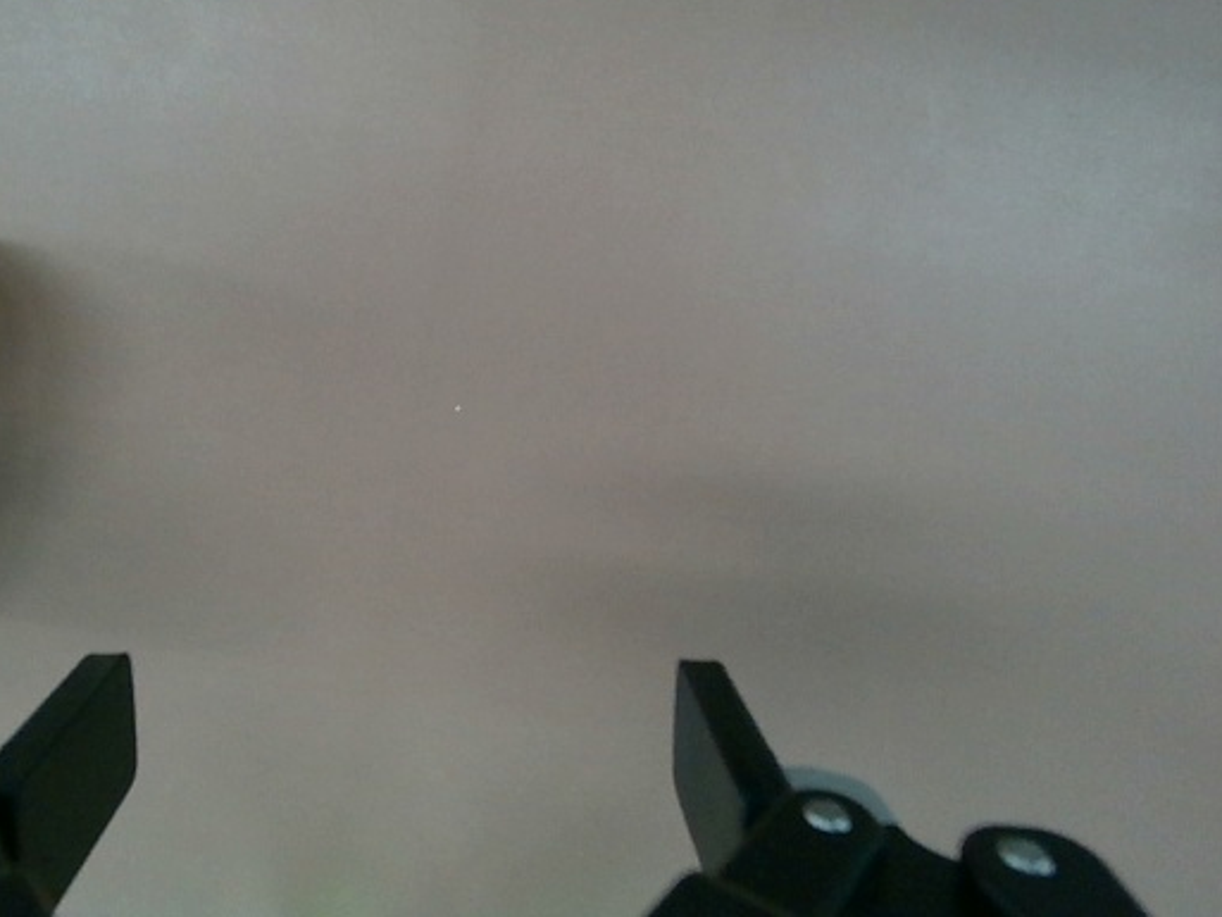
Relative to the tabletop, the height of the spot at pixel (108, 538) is 0 cm.
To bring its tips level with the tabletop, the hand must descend 45 cm.
